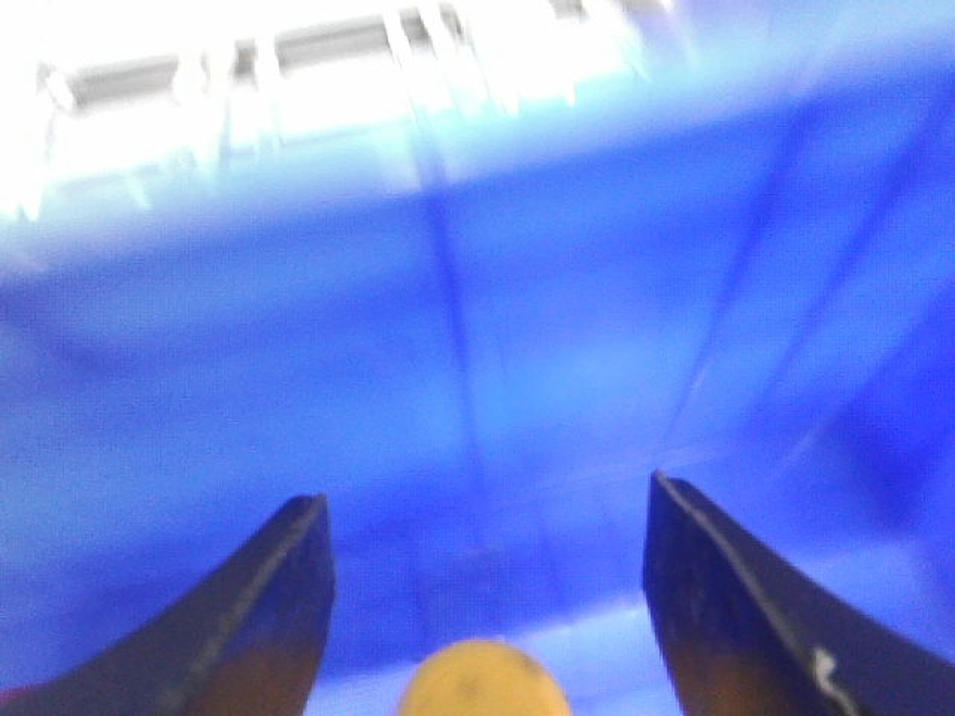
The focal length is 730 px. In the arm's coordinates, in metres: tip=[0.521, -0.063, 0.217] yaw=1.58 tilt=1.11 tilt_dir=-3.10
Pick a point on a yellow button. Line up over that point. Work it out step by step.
Yellow button: at (479, 677)
Where the gripper would land: (512, 700)
Error right in the picture ≈ -0.008 m
Error up in the picture ≈ 0.005 m
Picture right, in the arm's axes = (cos(yaw), sin(yaw)) = (cos(1.58), sin(1.58)) = (-0.009, 1.000)
Picture up, in the arm's axes = (-sin(yaw), cos(yaw)) = (-1.000, -0.009)
Move = error right × picture right + error up × picture up = -0.008 × (-0.009, 1.000) + 0.005 × (-1.000, -0.009) = (-0.005, -0.008) m
Goal = tip + move = (0.521, -0.063) + (-0.005, -0.008) = (0.516, -0.071) m
Length of the move = √((-0.005)² + (-0.008)²) = 0.009 m
Already lined up (within 0.02 m)? 0.009 < 0.02, so yes
